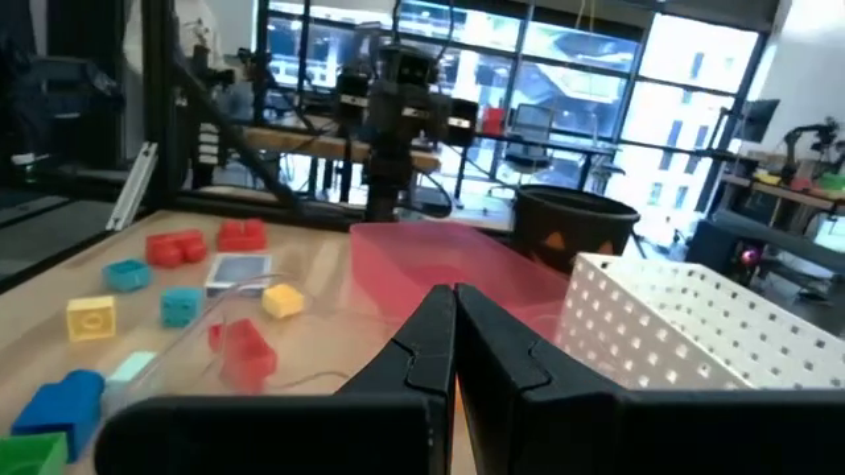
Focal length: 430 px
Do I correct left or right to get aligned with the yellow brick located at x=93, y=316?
left
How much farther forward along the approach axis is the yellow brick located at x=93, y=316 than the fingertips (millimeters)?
223
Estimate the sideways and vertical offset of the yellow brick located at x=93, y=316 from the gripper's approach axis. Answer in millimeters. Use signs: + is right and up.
-293, -137
